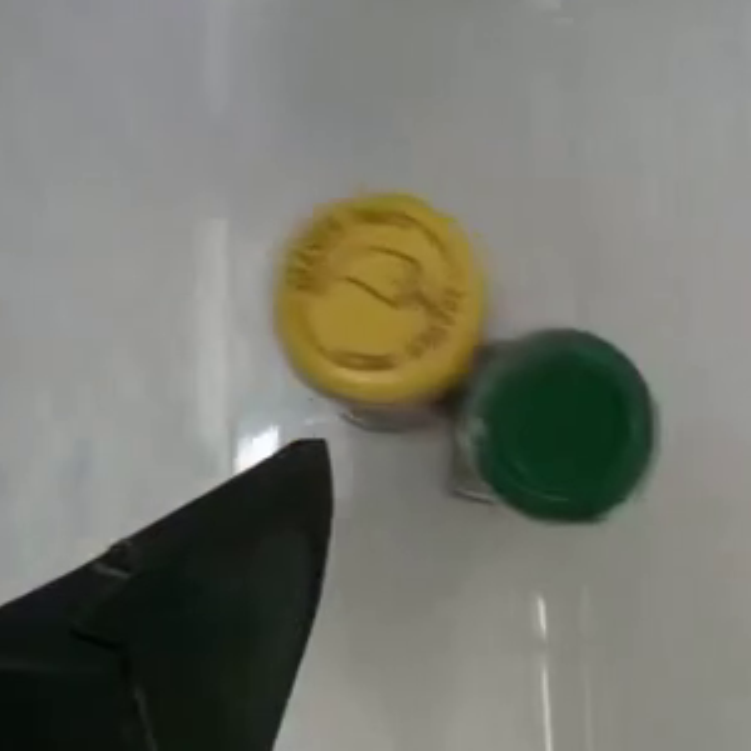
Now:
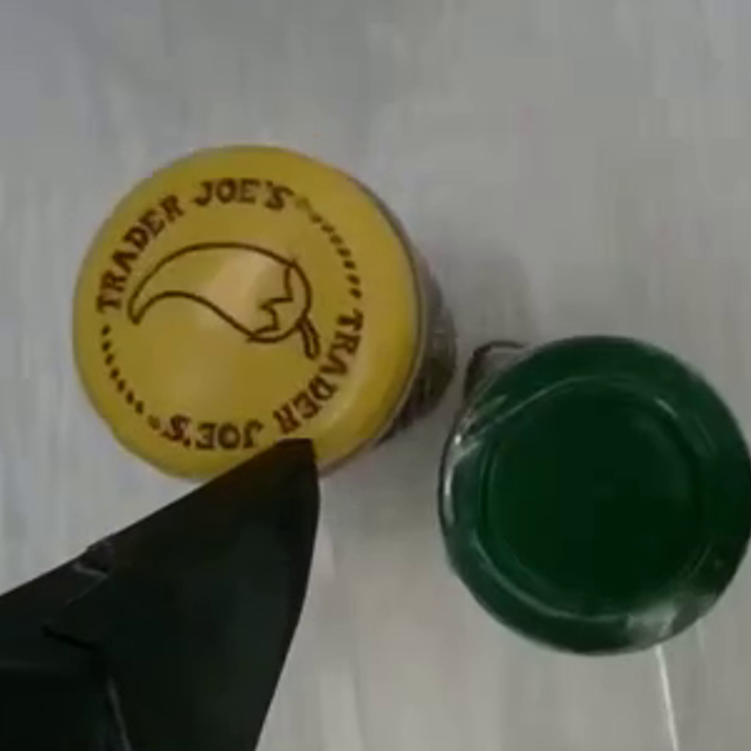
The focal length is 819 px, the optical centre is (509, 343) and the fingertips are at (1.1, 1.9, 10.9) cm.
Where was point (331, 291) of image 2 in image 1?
[440, 278]
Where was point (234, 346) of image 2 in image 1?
[377, 308]
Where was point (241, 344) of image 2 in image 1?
[381, 307]
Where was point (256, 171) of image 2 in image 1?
[398, 207]
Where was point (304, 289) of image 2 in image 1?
[422, 277]
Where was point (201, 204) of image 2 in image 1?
[363, 222]
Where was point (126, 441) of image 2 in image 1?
[297, 366]
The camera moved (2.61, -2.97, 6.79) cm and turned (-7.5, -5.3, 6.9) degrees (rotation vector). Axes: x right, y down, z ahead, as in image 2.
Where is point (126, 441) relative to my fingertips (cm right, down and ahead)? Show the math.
In image 1: (297, 366)
Lens distortion: small
Without the rotation = (297, 366) rotated by (7.5, 5.3, -6.9) degrees = (373, 280)
Parallax in x = 373 - 126 = 247 px
Pixels from centre = 373 - 509 = -136 px
Depth = (focal length · move right - pixels from centre · move ahead) / parallax = (819 · 2.61 - (-136) · 6.79) / 247 = (2137.59 - (-923.44)) / 247 = 3061.03 / 247 = 12.4 cm
Right of the camera = (x - centre x) · depth / focal length = (126 - 509) · 12.4 / 819 = -5.8 cm
Down from the camera = (y - centre y) · depth / focal length = (441 - 343) · 12.4 / 819 = 1.5 cm
Offset = (right, down, depth) - fingertips = (-5.8, 1.5, 12.4) - (1.1, 1.9, 10.9) = (-6.9, -0.4, 1.5) cm
Would the fingertips close on that exact spot? no
